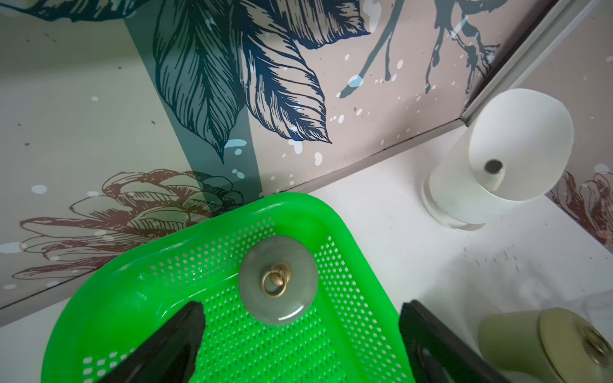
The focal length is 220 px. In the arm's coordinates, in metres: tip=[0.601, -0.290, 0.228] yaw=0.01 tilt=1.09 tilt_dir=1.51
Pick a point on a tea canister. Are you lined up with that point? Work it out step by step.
Tea canister: at (278, 280)
Where the gripper would land if lowered vertically: (282, 335)
Offset right in the image ≈ -0.010 m
Offset up in the image ≈ 0.037 m
Image right, in the arm's axes = (cos(yaw), sin(yaw)) = (cos(0.01), sin(0.01)) = (1.000, 0.010)
Image up, in the arm's axes = (-sin(yaw), cos(yaw)) = (-0.010, 1.000)
Move = offset right × image right + offset up × image up = -0.010 × (1.000, 0.010) + 0.037 × (-0.010, 1.000) = (-0.010, 0.037) m
Target = tip + move = (0.601, -0.290) + (-0.010, 0.037) = (0.591, -0.253) m
Length of the move = √((-0.010)² + 0.037²) = 0.038 m
Lined up (within 0.02 m)? 0.038 ≥ 0.02, so no
